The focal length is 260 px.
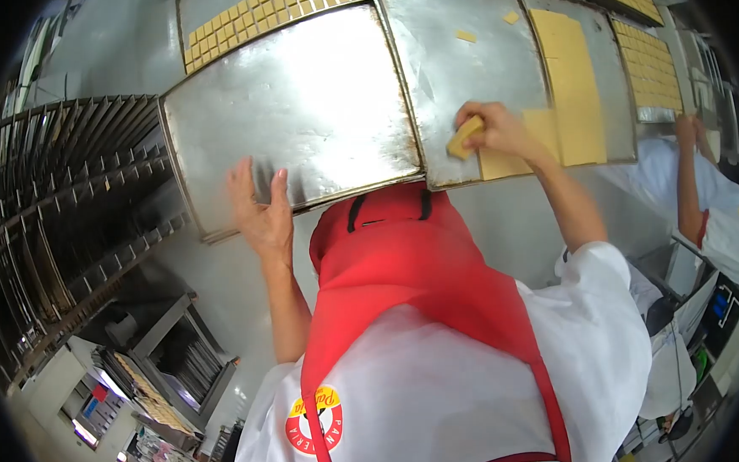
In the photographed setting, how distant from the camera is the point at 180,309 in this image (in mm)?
1478

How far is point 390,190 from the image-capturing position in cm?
63.3

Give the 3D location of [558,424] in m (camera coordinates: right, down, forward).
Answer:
(0.143, 0.143, 0.114)

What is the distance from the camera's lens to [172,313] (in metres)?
1.408

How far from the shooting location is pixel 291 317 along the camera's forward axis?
0.352 metres

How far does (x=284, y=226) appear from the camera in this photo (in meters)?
0.329

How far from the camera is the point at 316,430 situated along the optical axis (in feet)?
0.557

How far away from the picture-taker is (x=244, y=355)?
1882 millimetres

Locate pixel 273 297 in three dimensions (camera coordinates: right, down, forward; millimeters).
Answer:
(-139, 95, 350)

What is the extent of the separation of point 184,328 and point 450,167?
1953 millimetres

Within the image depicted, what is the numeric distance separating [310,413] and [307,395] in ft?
0.066

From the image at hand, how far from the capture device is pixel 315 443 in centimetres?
15.9

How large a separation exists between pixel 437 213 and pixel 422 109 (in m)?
0.249

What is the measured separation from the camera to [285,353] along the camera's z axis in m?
0.360

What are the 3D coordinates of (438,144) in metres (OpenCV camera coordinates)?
(0.133, -0.168, 0.475)
